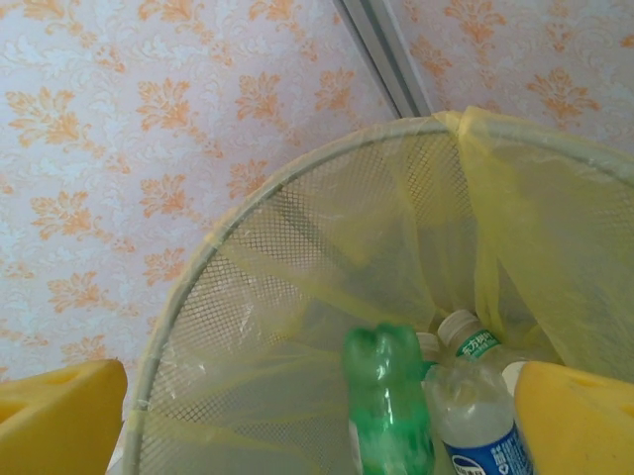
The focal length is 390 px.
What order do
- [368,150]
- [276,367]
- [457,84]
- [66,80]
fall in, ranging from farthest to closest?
[457,84] > [66,80] > [276,367] > [368,150]

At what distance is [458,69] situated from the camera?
0.38 metres

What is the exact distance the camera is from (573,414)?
0.07 metres

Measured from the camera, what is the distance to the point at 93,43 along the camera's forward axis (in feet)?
1.00

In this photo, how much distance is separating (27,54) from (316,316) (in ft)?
0.96

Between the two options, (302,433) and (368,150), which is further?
(302,433)

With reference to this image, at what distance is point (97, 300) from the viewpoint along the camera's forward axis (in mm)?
431

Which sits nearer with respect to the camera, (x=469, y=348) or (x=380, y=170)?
(x=380, y=170)

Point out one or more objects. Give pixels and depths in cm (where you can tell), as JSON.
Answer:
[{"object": "blurred green bottle", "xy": [387, 397]}, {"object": "bin", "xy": [248, 297], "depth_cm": 25.1}, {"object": "yellow liner", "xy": [515, 219], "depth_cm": 20.1}]

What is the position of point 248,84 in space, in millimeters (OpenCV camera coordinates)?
(-73, -151, 389)

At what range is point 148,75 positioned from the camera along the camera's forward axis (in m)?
0.34

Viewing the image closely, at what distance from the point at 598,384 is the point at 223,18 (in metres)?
0.38

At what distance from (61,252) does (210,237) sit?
243mm

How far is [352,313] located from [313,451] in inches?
4.21

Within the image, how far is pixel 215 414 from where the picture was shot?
0.23m

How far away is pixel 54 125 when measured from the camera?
321 mm

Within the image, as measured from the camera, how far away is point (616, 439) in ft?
0.21

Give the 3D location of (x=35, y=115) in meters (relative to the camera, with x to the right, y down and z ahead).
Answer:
(-0.231, -0.096, 0.310)
